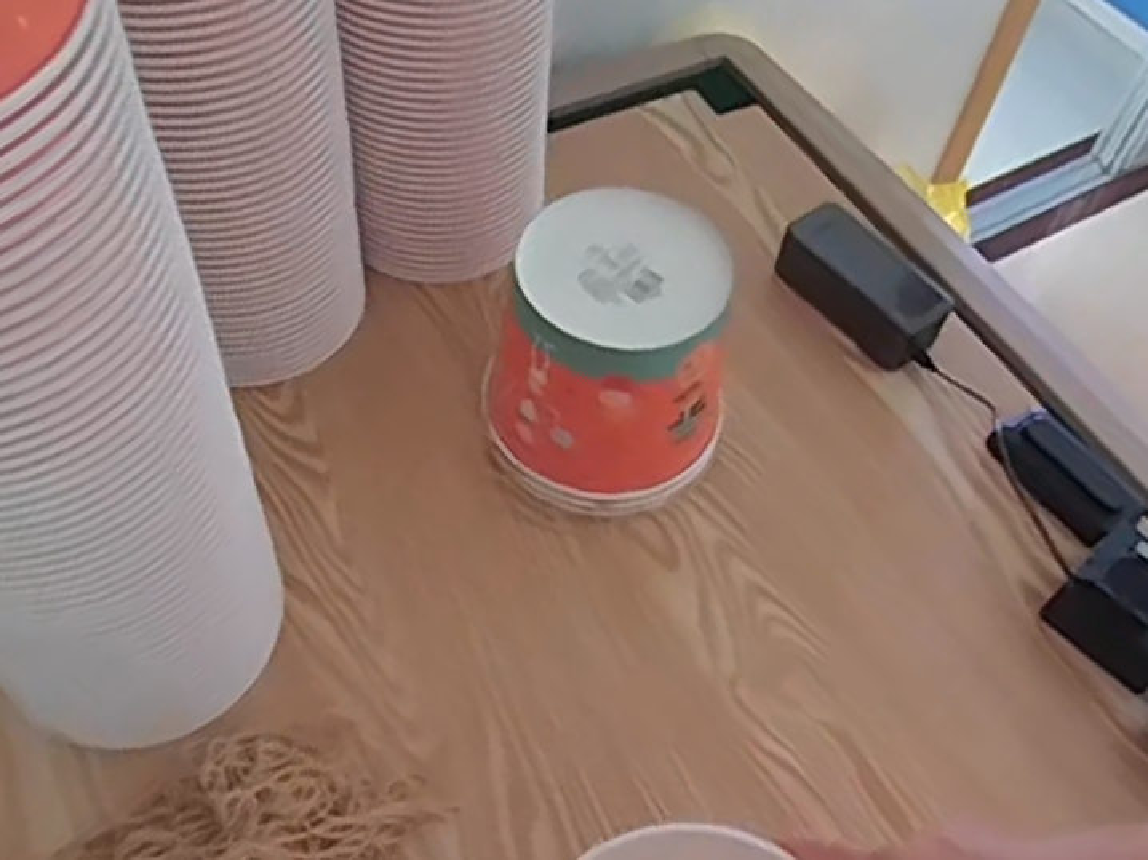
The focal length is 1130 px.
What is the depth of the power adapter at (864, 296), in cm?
85.3
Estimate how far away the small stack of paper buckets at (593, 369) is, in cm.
72.6
